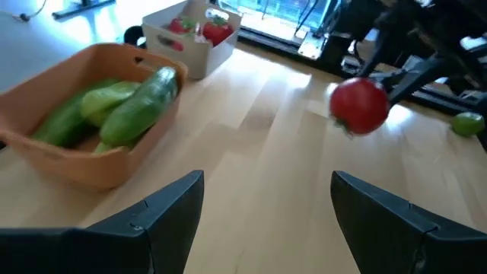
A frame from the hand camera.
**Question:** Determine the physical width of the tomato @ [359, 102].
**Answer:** 6.8 centimeters

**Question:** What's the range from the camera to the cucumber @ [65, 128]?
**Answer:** 29.4 centimeters

